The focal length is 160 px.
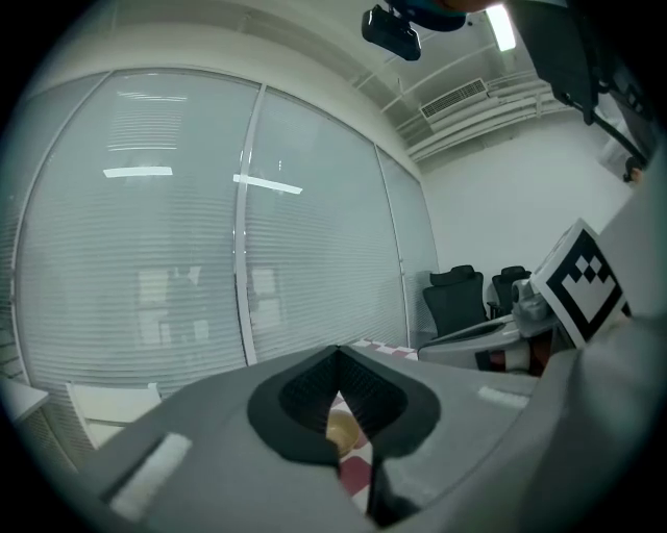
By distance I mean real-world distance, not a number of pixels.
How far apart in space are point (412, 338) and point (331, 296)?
2.945 ft

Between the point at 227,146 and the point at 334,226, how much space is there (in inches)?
24.76

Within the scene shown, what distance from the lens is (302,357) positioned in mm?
87

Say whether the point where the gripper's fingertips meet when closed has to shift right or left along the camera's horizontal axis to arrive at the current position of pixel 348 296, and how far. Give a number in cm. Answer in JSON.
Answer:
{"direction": "right", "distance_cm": 6.6}

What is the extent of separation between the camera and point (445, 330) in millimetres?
1007

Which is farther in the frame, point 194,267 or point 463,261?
point 463,261

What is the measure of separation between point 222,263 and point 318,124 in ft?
3.589

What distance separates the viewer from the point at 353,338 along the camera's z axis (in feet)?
2.553

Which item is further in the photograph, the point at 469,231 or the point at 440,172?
the point at 440,172

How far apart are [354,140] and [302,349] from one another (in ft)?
4.988

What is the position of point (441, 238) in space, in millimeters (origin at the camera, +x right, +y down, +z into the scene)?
(1439, -373, 1859)

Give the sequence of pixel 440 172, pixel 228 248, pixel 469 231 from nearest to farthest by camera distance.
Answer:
pixel 228 248, pixel 469 231, pixel 440 172

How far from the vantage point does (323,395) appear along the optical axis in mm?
83

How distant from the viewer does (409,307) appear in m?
1.164

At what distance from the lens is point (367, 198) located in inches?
40.80

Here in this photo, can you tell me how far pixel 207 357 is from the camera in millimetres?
386

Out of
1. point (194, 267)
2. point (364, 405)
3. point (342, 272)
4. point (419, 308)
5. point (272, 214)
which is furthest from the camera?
point (419, 308)

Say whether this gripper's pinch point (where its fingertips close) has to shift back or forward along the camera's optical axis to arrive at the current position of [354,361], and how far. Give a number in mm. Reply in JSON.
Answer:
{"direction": "back", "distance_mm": 25}

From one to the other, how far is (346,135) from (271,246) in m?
1.121

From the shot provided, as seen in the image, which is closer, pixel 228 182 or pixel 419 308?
pixel 228 182

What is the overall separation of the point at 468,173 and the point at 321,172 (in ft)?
7.327

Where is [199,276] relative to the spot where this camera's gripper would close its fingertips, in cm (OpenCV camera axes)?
(-44.2, -2.1, 30.6)

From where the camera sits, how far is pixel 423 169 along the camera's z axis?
2.053m

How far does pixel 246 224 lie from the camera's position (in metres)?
0.541

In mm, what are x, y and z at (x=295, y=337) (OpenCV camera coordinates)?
(-157, 290, 595)

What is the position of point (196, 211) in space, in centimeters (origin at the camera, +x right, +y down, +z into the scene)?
(-47.4, -18.9, 42.2)

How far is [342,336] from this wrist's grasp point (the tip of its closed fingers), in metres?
0.691
